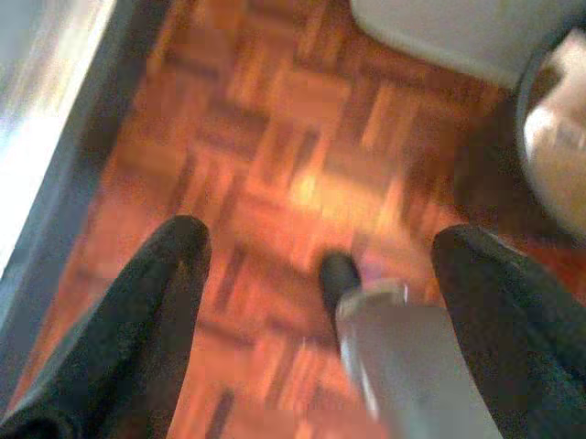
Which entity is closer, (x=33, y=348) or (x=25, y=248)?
(x=25, y=248)

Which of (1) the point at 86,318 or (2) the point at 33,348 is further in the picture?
(2) the point at 33,348

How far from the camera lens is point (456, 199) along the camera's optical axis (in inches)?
25.64

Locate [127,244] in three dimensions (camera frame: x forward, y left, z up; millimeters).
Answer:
(682, 311, -48)

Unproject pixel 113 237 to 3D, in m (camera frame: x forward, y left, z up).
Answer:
(0.683, 0.339, -0.035)

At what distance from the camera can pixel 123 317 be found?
0.06m

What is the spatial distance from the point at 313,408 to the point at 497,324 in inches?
25.19

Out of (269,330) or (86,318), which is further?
(269,330)

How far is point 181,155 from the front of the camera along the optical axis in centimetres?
68.8

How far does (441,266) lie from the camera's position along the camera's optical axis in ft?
0.32

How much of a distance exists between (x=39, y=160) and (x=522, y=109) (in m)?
0.68

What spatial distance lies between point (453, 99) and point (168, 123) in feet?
1.73

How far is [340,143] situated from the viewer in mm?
675

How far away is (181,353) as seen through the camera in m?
0.08

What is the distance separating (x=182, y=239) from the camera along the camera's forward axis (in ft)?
0.27

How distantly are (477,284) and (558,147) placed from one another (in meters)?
0.52

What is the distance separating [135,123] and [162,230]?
27.41 inches

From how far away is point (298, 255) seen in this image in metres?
0.66

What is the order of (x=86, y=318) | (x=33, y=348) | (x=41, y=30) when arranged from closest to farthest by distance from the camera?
(x=86, y=318) → (x=41, y=30) → (x=33, y=348)

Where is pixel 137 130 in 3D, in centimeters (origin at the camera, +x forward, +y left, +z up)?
(69.8, 30.0, 16.7)

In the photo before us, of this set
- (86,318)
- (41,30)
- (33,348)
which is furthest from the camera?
(33,348)

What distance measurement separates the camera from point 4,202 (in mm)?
574

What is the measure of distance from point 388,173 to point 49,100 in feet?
1.89
